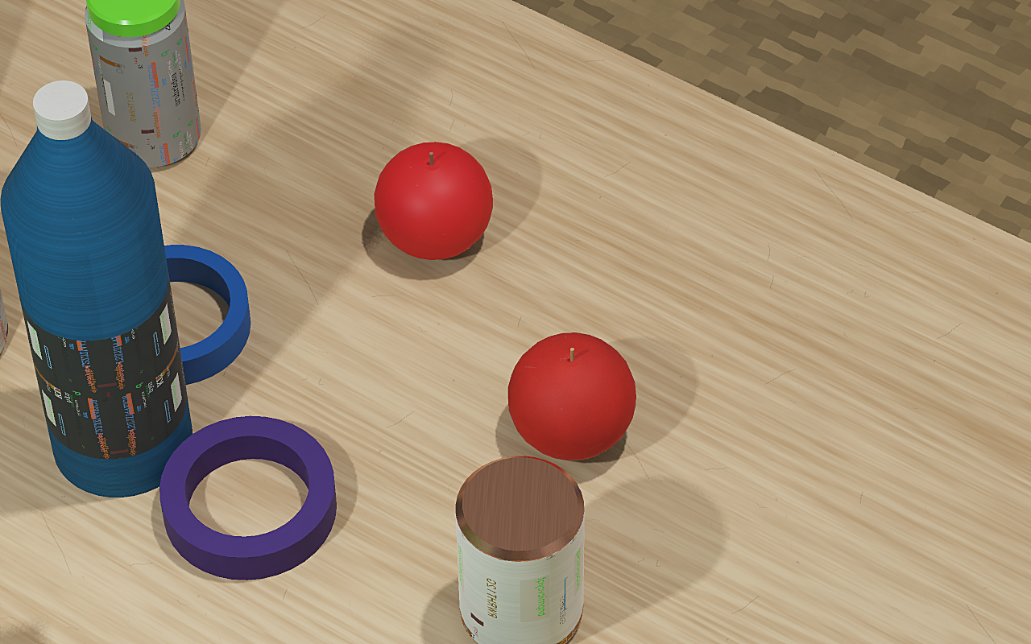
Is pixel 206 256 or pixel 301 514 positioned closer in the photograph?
pixel 301 514

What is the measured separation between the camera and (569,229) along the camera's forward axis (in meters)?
2.02

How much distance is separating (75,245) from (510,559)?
301mm

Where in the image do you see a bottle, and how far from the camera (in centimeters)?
(96, 299), 173.8 centimeters

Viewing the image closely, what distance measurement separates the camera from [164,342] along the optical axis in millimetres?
1807

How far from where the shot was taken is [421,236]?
1961 millimetres

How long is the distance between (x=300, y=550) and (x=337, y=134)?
0.35 metres

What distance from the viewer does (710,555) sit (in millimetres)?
1854

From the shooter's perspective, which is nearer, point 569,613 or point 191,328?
point 569,613

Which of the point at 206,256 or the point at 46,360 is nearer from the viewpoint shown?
the point at 46,360

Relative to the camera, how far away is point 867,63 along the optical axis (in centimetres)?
322.1

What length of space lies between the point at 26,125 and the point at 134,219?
396mm

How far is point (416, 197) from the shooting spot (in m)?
1.95

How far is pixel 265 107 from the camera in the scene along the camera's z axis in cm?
209.4

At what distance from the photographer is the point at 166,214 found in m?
2.03

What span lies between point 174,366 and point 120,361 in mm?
56

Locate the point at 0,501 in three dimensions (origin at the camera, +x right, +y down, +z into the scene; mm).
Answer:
(-318, 111, 1886)

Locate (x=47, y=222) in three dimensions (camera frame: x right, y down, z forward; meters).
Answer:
(-0.261, -0.055, 1.701)
